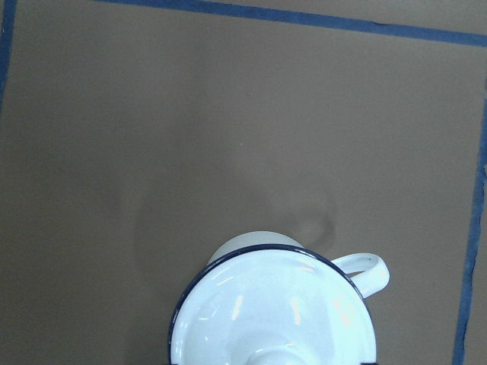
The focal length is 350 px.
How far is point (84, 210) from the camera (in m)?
0.287
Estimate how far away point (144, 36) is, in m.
0.286
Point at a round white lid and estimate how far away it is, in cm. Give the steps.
Location: (275, 318)
Edges: (178, 304), (364, 304)
Size in pixels = 364 - 178 = 186 px
Actual size ~ 9.7 cm
Depth = focal length * actual size / size in pixels = 350 * 9.7 / 186 = 18.3 cm
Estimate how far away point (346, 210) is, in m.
0.287
